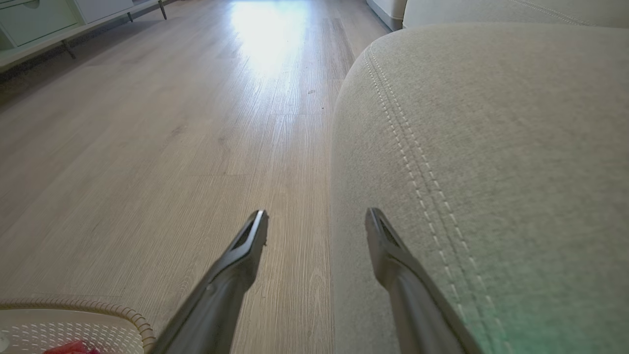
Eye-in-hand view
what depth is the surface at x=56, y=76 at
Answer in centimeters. That's 119.4 centimeters.
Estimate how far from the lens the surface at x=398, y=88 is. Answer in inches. Maybe 7.2 inches.
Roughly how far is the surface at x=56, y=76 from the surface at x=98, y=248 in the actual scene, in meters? Roughly 1.311 meters.
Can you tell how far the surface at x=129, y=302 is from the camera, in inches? About 15.9 inches.
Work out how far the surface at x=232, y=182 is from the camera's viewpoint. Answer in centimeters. Roughly 60.4 centimeters.
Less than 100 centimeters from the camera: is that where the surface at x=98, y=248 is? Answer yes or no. yes
